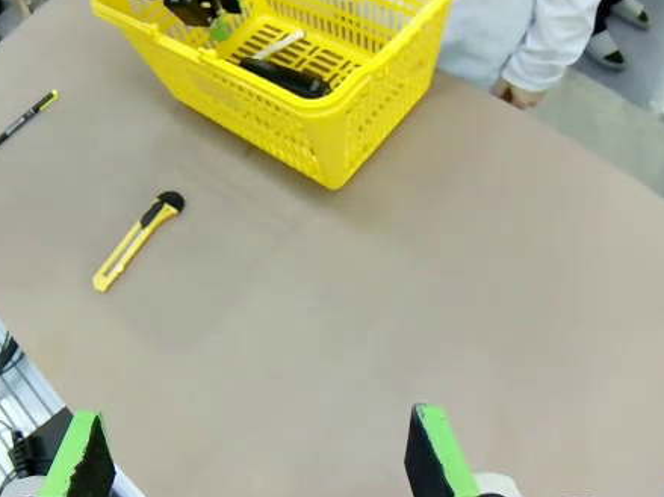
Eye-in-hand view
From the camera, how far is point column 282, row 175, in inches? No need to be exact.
Estimated at 24 in.
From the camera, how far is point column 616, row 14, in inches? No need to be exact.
Estimated at 77 in.
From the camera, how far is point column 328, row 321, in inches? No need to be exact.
Estimated at 21 in.
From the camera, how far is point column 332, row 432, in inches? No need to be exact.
Estimated at 19 in.
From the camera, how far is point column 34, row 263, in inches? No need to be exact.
Estimated at 24 in.
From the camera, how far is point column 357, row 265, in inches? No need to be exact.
Estimated at 22 in.
